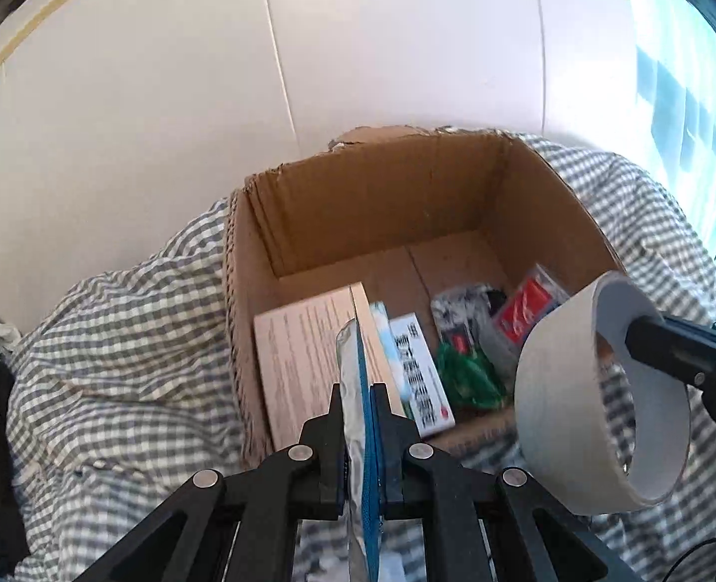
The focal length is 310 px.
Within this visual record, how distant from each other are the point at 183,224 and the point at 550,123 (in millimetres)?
601

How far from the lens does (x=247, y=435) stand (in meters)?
0.131

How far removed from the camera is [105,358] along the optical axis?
0.267m

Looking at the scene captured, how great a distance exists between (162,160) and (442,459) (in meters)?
0.416

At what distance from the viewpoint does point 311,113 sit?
32.9 cm

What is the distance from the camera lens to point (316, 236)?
30.8 centimetres

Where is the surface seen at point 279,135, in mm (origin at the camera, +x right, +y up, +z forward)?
(-95, 193, 337)

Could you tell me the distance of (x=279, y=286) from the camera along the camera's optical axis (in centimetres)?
33.7

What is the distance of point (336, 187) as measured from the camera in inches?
10.27

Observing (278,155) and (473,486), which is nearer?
(473,486)

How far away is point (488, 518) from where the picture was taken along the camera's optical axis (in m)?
0.058

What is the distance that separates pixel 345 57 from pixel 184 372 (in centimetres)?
40.9

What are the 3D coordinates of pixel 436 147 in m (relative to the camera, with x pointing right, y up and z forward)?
(0.070, 0.131, 0.251)

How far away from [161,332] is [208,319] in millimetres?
58

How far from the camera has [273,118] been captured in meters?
0.321

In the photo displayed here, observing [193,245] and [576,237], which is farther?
[193,245]

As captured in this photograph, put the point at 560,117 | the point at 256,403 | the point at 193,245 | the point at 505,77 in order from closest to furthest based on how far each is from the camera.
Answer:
the point at 256,403
the point at 193,245
the point at 505,77
the point at 560,117
